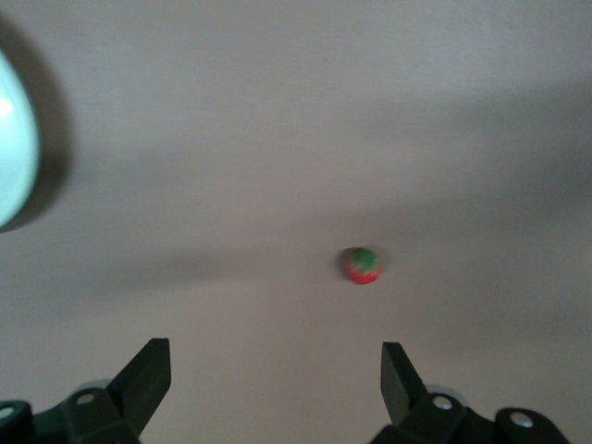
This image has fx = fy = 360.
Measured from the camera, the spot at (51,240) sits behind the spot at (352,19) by 5 centimetres.
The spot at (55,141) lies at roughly 30 centimetres from the camera.
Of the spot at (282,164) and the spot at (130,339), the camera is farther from the spot at (130,339).
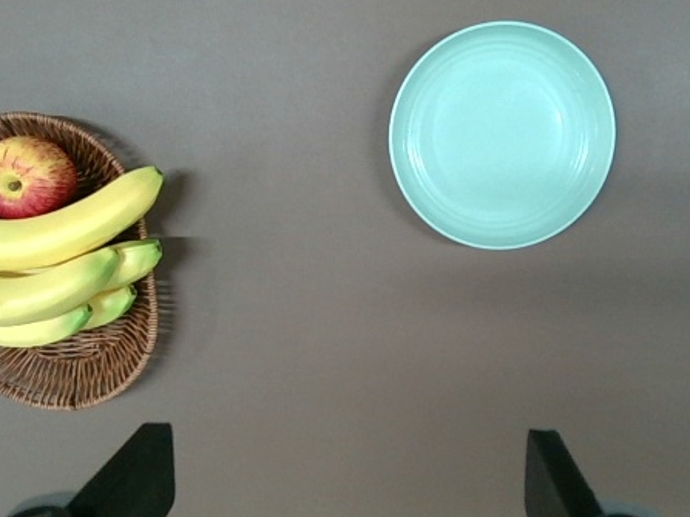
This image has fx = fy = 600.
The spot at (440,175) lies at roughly 54 centimetres from the camera.
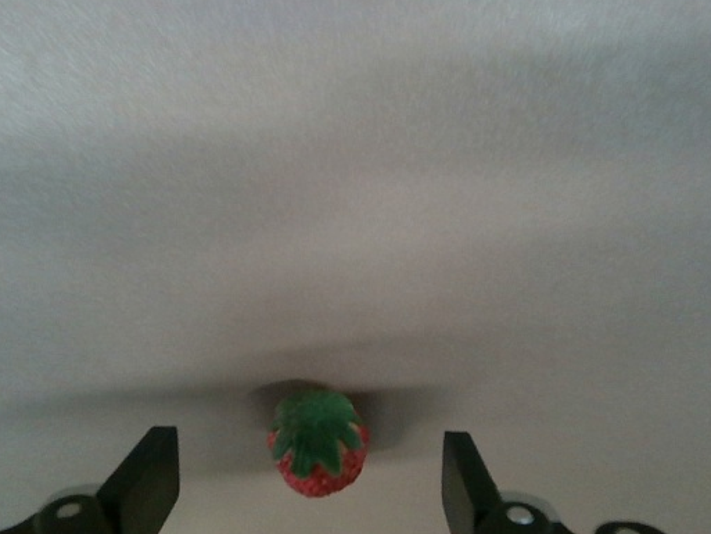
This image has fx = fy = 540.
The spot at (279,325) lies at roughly 17 centimetres from the camera.
